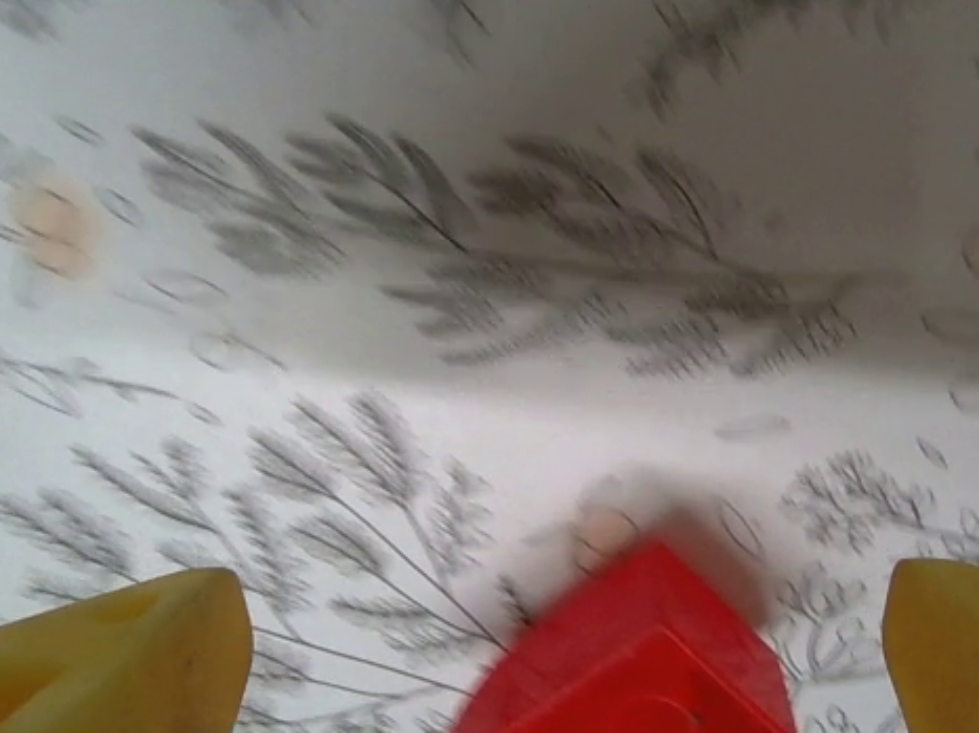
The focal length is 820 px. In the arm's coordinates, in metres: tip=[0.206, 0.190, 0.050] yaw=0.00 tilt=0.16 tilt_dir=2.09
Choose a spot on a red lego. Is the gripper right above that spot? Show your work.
Red lego: at (641, 687)
Spot straight below the gripper: (583, 441)
Offset right in the picture ≈ 0.010 m
Offset up in the picture ≈ -0.028 m
Picture right, in the arm's axes = (cos(yaw), sin(yaw)) = (cos(0.00), sin(0.00)) = (1.000, 0.000)
Picture up, in the arm's axes = (-sin(yaw), cos(yaw)) = (0.000, 1.000)
Move = offset right · picture right + offset up · picture up = 0.010 · (1.000, 0.000) + (-0.028) · (0.000, 1.000) = (0.010, -0.028) m
Goal = tip + move = (0.206, 0.190) + (0.010, -0.028) = (0.216, 0.162) m
Distance to move = √(0.010² + (-0.028)²) = 0.030 m
Lined up (within 0.02 m)? 0.030 ≥ 0.02, so no
